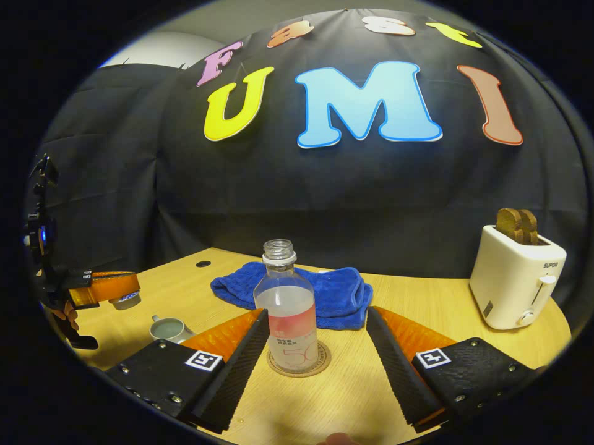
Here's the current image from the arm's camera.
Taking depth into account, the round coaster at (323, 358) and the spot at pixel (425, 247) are 36 centimetres apart.
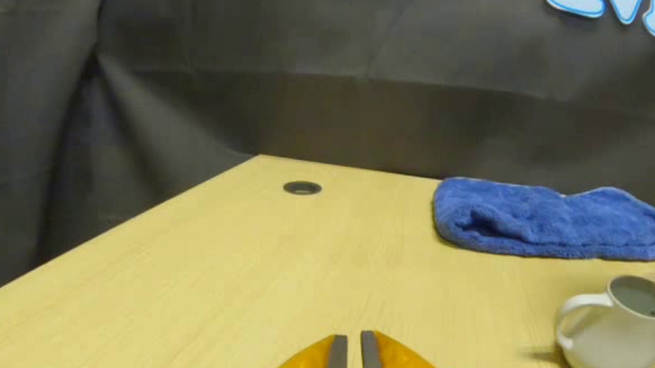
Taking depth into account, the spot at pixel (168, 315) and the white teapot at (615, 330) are 33 centimetres apart.
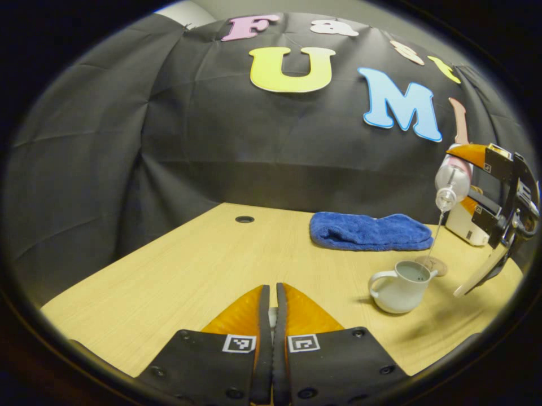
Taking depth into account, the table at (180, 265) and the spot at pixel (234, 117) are 57 centimetres apart.
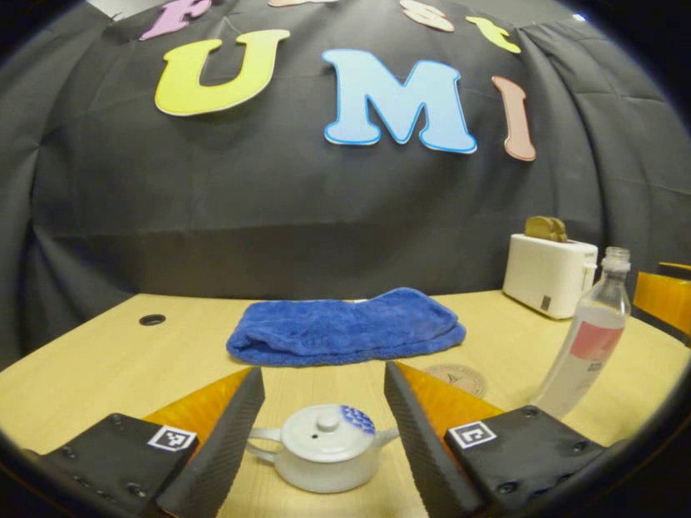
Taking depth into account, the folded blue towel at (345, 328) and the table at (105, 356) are 39 centimetres apart.
